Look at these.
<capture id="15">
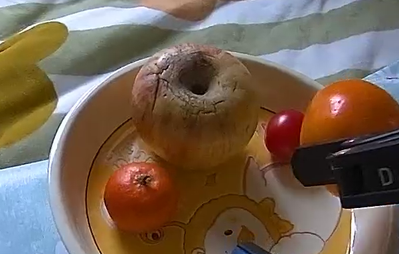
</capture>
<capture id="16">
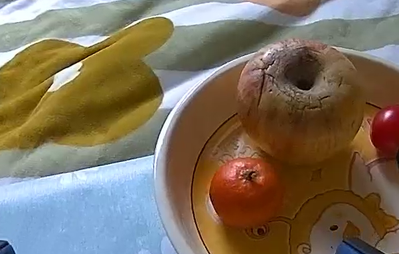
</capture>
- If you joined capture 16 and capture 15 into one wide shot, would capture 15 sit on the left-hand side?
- No.
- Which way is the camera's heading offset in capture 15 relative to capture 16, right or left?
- Right.
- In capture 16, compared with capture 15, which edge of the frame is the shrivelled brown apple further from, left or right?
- Left.
